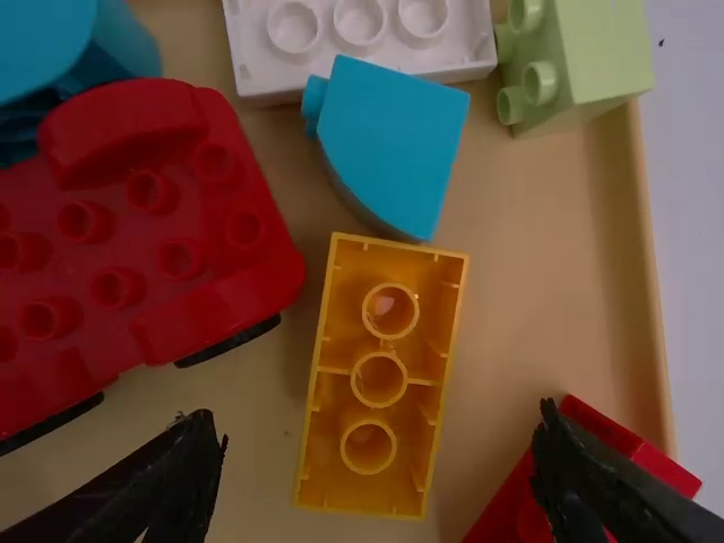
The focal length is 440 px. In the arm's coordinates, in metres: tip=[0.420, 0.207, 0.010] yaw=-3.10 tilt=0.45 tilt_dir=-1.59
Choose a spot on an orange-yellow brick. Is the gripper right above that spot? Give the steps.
Orange-yellow brick: pixel (379, 379)
Where the gripper would land: (372, 421)
Gap right in the picture ≈ 0.001 m
Gap up in the picture ≈ 0.009 m
Picture right, in the arm's axes = (cos(yaw), sin(yaw)) = (cos(-3.10), sin(-3.10)) = (-0.999, -0.042)
Picture up, in the arm's axes = (-sin(yaw), cos(yaw)) = (0.042, -0.999)
Move = gap right · picture right + gap up · picture up = 0.001 · (-0.999, -0.042) + 0.009 · (0.042, -0.999) = (-0.001, -0.009) m
New position = tip + move = (0.420, 0.207) + (-0.001, -0.009) = (0.419, 0.198) m
Length of the move = √((-0.001)² + (-0.009)²) = 0.009 m
Lined up (within 0.02 m)? 0.009 < 0.02, so yes
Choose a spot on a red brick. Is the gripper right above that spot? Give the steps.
Red brick: pixel (509, 498)
Where the gripper would land: (372, 421)
Gap right in the picture ≈ 0.040 m
Gap up in the picture ≈ -0.031 m
Picture right, in the arm's axes = (cos(yaw), sin(yaw)) = (cos(-3.10), sin(-3.10)) = (-0.999, -0.042)
Picture up, in the arm's axes = (-sin(yaw), cos(yaw)) = (0.042, -0.999)
Move = gap right · picture right + gap up · picture up = 0.040 · (-0.999, -0.042) + (-0.031) · (0.042, -0.999) = (-0.041, 0.029) m
New position = tip + move = (0.420, 0.207) + (-0.041, 0.029) = (0.379, 0.236) m
Length of the move = √((-0.041)² + 0.029²) = 0.050 m
Lined up (within 0.02 m)? 0.050 ≥ 0.02, so no
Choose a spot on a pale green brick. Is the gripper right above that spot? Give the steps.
Pale green brick: pixel (588, 58)
Where the gripper would land: (372, 421)
Gap right in the picture ≈ 0.047 m
Gap up in the picture ≈ 0.082 m
Picture right, in the arm's axes = (cos(yaw), sin(yaw)) = (cos(-3.10), sin(-3.10)) = (-0.999, -0.042)
Picture up, in the arm's axes = (-sin(yaw), cos(yaw)) = (0.042, -0.999)
Move = gap right · picture right + gap up · picture up = 0.047 · (-0.999, -0.042) + 0.082 · (0.042, -0.999) = (-0.044, -0.084) m
New position = tip + move = (0.420, 0.207) + (-0.044, -0.084) = (0.376, 0.123) m
Length of the move = √((-0.044)² + (-0.084)²) = 0.095 m
Lined up (within 0.02 m)? 0.095 ≥ 0.02, so no
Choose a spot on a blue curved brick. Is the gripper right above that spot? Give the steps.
Blue curved brick: pixel (396, 140)
Where the gripper would land: (372, 421)
Gap right in the picture ≈ 0.005 m
Gap up in the picture ≈ 0.064 m
Picture right, in the arm's axes = (cos(yaw), sin(yaw)) = (cos(-3.10), sin(-3.10)) = (-0.999, -0.042)
Picture up, in the arm's axes = (-sin(yaw), cos(yaw)) = (0.042, -0.999)
Move = gap right · picture right + gap up · picture up = 0.005 · (-0.999, -0.042) + 0.064 · (0.042, -0.999) = (-0.002, -0.064) m
New position = tip + move = (0.420, 0.207) + (-0.002, -0.064) = (0.418, 0.143) m
Length of the move = √((-0.002)² + (-0.064)²) = 0.064 m
Lined up (within 0.02 m)? 0.064 ≥ 0.02, so no
